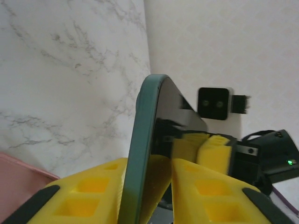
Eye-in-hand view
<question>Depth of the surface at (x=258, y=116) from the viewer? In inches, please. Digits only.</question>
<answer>24.3</answer>
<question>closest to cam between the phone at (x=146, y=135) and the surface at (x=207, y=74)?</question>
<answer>phone at (x=146, y=135)</answer>
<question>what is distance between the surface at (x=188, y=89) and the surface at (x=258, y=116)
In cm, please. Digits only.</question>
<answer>25.3</answer>
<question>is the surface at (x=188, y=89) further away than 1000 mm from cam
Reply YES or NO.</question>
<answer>NO</answer>
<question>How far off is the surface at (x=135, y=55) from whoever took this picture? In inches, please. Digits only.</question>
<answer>19.9</answer>
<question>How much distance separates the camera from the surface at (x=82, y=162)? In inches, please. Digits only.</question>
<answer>10.1</answer>
